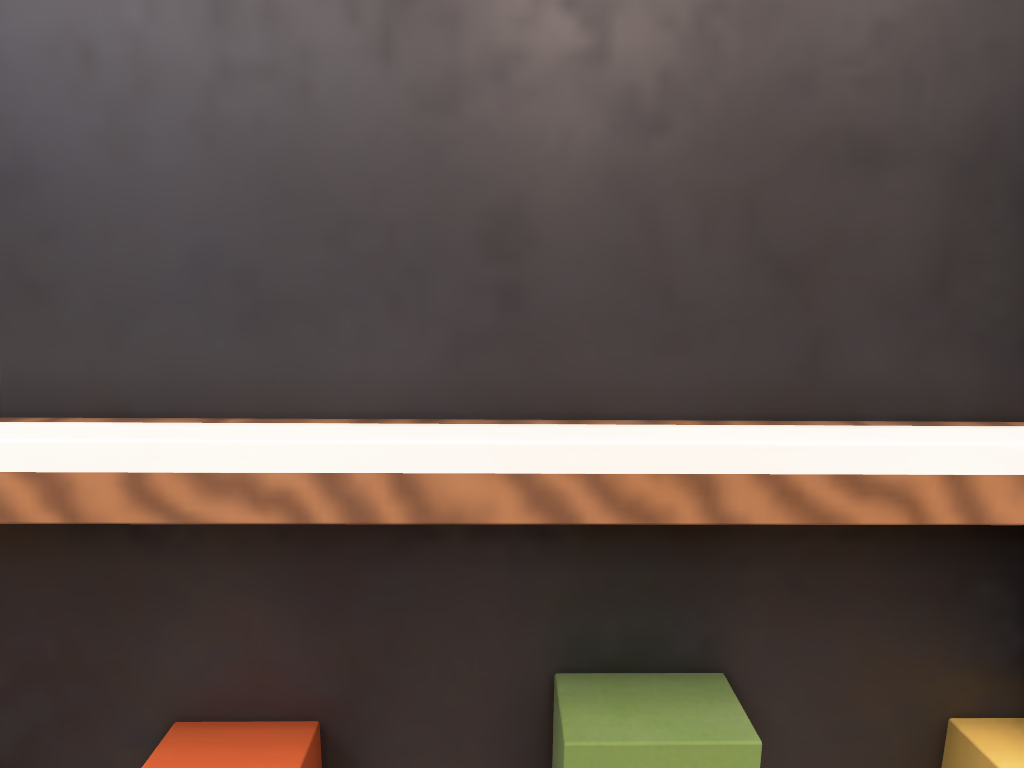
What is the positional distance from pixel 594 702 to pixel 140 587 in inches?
13.36

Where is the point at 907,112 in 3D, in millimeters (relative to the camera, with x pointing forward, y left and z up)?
(391, -258, 177)

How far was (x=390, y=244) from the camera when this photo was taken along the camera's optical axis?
1.314ft

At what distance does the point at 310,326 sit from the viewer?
1.341ft

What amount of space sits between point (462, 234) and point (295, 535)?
0.24 metres

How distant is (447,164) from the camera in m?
0.39

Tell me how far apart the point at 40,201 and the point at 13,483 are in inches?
7.50

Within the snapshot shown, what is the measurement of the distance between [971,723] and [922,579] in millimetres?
127

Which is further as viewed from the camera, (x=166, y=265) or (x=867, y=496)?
(x=166, y=265)

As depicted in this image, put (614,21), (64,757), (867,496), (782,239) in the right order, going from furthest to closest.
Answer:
(64,757) > (782,239) > (614,21) > (867,496)

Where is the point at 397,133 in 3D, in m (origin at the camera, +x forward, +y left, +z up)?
(0.388, 0.074, 0.162)

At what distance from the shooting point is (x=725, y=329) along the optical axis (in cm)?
41.4

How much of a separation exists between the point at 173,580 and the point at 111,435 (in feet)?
0.54

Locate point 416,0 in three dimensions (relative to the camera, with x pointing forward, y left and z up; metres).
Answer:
(0.375, 0.060, 0.239)

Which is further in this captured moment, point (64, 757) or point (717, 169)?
point (64, 757)

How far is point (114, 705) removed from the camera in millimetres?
456

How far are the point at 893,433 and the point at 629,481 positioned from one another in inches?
6.23

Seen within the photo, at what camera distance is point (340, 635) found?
44.9 cm

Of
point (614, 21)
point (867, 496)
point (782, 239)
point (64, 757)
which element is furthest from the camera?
point (64, 757)

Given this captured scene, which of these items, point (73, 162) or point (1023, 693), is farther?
point (1023, 693)

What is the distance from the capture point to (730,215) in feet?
1.31

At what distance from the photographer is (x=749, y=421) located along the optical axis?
0.42 m

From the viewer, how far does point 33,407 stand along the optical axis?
415 millimetres
